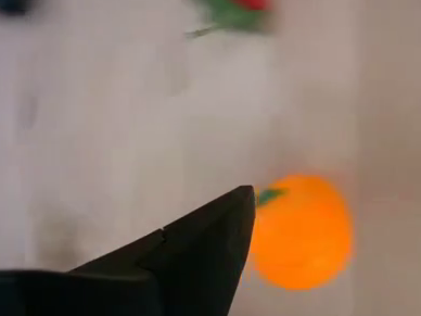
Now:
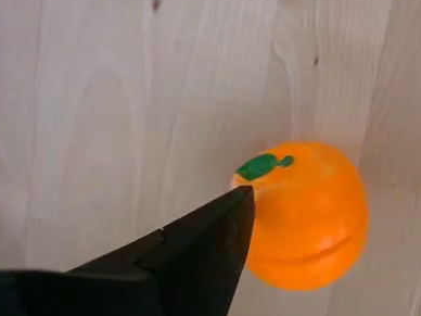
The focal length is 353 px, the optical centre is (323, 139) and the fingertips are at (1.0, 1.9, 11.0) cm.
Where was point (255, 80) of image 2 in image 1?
[262, 130]
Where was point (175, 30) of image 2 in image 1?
[197, 100]
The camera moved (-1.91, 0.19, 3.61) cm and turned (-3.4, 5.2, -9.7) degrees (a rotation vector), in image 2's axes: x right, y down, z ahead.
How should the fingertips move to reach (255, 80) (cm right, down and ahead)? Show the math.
In image 1: (262, 130)
Lens distortion: small
With the camera's turn undone = (262, 130) rotated by (3.4, -5.2, 9.7) degrees = (232, 96)
Disparity in x = 232 − 255 = -23 px
Pixels from centre = 232 − 323 = -91 px
Depth = (focal length × move right − pixels from centre × move ahead) / disparity = (353 × (-1.91) − (-91) × 3.61) / (-23) = (-674.23 − (-328.51)) / (-23) = -345.72 / (-23) = 15.0 cm
Right of the camera = (x − centre x) × depth / focal length = (255 − 323) × 15.0 / 353 = -2.9 cm
Down from the camera = (y − centre y) × depth / focal length = (80 − 139) × 15.0 / 353 = -2.5 cm
From the fingertips = (right, down, depth) − fingertips = (-2.9, -2.5, 15.0) − (1.0, 1.9, 11.0) = (-3.9, -4.4, 4.0) cm
Between the fingers? no
